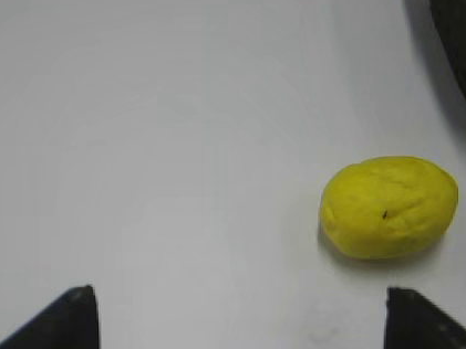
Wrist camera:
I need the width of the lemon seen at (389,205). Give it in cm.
8.1 cm
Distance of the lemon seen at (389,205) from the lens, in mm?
313 mm
